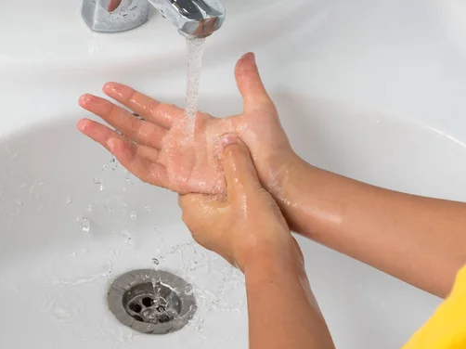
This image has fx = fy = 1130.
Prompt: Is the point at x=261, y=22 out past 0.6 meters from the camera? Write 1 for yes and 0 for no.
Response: 1

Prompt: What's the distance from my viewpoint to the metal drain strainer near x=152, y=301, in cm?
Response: Its depth is about 88.7 centimeters.

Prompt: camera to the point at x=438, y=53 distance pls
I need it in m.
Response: It's roughly 0.905 meters from the lens.

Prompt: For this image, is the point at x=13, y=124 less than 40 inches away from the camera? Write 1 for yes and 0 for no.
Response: 1

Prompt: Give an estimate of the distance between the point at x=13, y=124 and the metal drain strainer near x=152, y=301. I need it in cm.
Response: Just about 18.3 centimeters.

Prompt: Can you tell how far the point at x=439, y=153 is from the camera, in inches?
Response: Its depth is about 33.9 inches.

